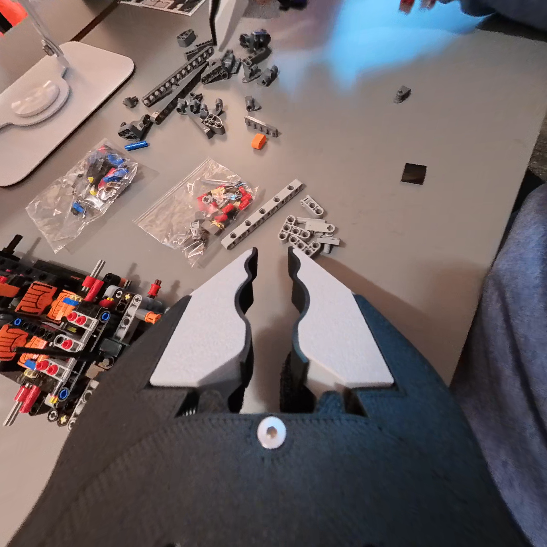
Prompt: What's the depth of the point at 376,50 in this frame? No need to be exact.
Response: Roughly 10 in from the viewpoint.

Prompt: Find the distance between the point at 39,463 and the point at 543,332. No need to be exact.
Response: My estimate is 12 in.

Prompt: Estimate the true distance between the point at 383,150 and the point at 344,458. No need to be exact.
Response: 9 in

